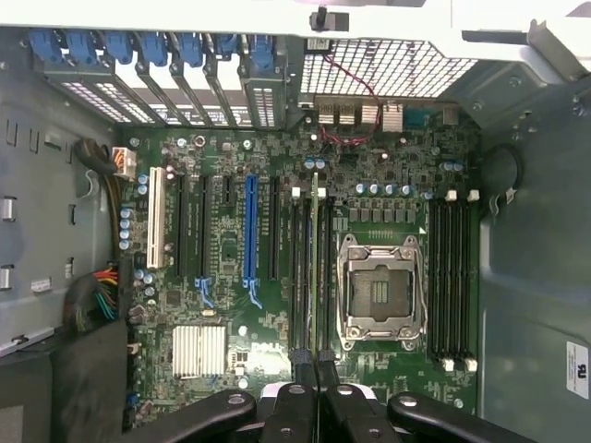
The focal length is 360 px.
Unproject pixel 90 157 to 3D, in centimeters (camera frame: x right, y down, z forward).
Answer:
(-14.7, -4.9, 25.9)

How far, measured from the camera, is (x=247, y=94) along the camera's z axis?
0.242 metres

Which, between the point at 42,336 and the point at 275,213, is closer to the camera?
the point at 42,336

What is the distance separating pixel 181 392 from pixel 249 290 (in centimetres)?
11.1

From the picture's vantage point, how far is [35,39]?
0.654 feet

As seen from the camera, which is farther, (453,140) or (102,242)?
(453,140)

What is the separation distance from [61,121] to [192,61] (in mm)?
108

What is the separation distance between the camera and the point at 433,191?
0.329 m

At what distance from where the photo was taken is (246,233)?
0.318 meters

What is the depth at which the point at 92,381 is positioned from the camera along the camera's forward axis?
0.800ft

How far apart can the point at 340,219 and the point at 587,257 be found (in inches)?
6.94

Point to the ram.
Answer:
[314,259]

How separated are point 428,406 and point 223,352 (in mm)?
250

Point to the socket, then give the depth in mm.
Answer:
(380,291), 323 mm

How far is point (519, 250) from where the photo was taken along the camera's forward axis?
280mm

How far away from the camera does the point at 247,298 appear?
0.321 metres

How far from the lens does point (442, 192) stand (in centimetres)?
32.8

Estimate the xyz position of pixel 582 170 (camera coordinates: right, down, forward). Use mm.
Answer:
(170, -33, 213)

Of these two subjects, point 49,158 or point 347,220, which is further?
point 347,220
